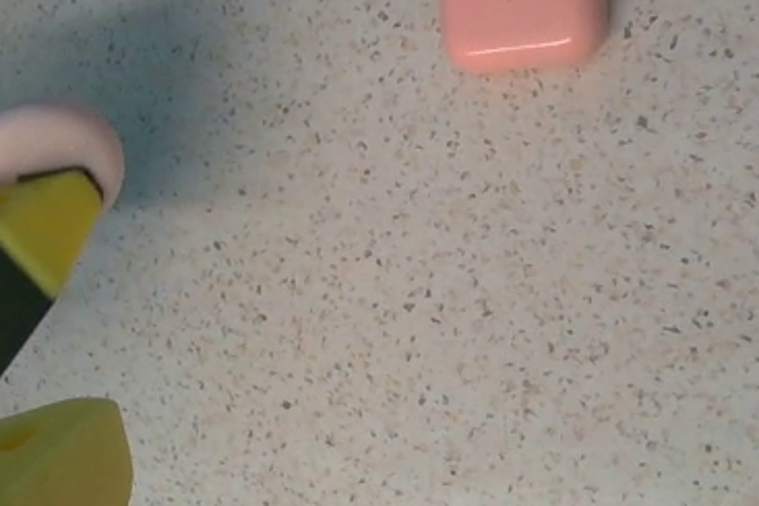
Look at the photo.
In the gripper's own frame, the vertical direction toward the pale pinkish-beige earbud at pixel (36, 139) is down.
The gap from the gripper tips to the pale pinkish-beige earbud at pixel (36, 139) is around 21.9 cm.
